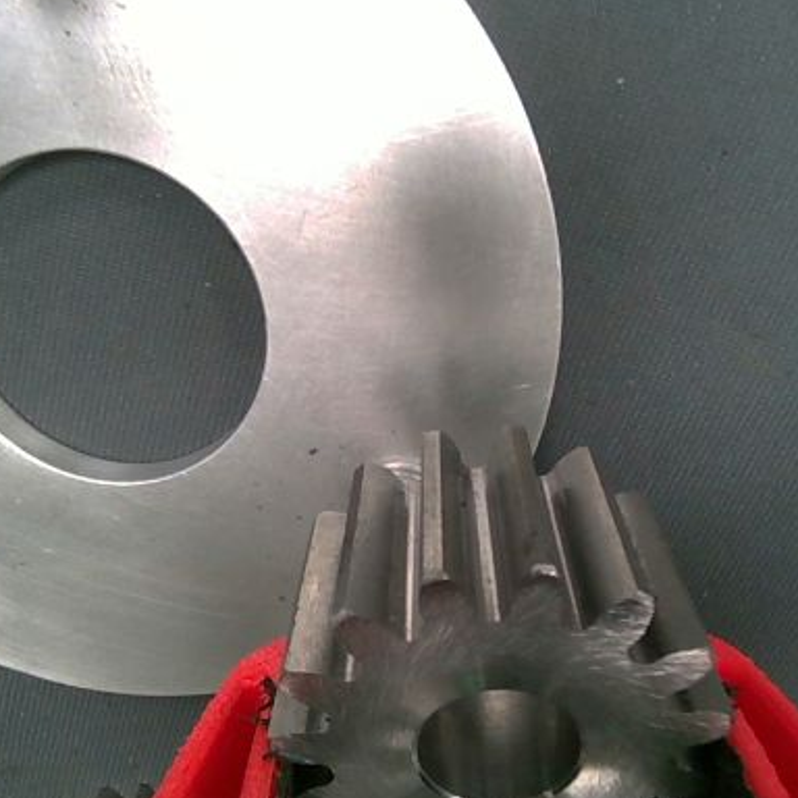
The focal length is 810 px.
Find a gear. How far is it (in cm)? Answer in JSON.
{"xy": [499, 684], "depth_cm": 7.2}
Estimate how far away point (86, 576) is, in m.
0.130
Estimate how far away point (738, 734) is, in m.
0.074
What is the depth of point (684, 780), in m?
0.077
